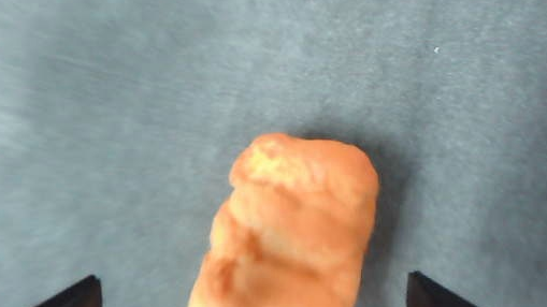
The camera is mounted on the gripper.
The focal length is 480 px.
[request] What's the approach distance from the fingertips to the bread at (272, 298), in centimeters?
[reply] Approximately 2.9 centimeters
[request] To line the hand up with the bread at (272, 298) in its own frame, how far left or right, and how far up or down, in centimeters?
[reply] Right by 0.5 centimeters, then down by 2.4 centimeters
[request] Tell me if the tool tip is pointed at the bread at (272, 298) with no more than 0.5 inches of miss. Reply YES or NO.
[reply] NO
